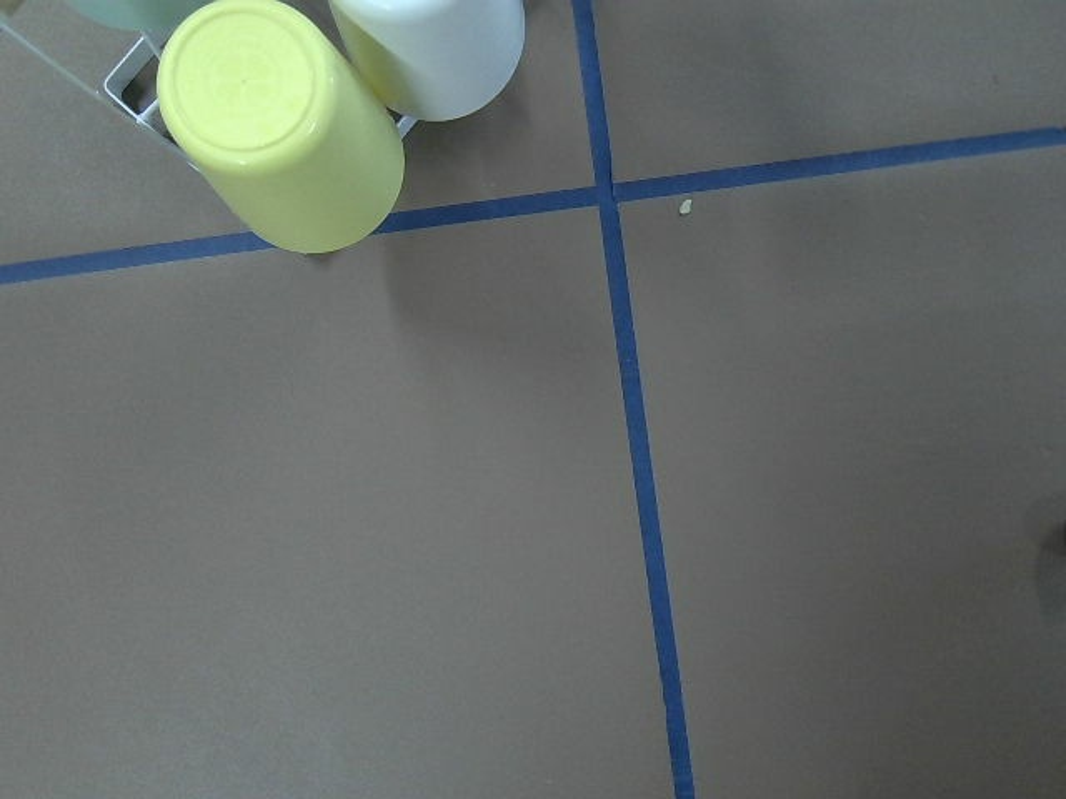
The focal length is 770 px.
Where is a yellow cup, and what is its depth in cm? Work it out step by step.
Position in the image: (264, 107)
Edge pixels: (208, 181), (350, 68)
Span in the image = sqrt((350 - 208)**2 + (181 - 68)**2) = 181 px
Real span ~ 5.9 cm
Distance from the camera = focal length * real span / span in the image = 770 * 5.9 / 181 = 25.1 cm
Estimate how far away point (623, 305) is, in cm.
39.3
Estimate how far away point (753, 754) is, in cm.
39.2
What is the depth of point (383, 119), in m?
0.293
